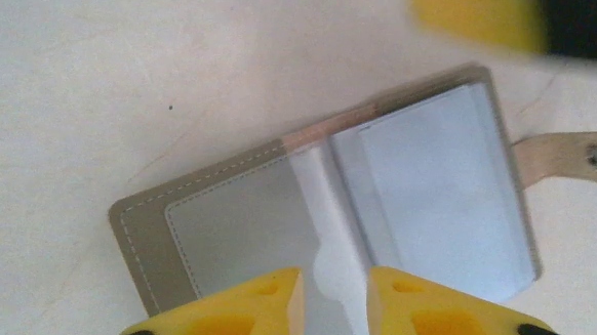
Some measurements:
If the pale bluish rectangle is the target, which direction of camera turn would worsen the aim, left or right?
left
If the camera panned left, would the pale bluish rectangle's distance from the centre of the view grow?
yes
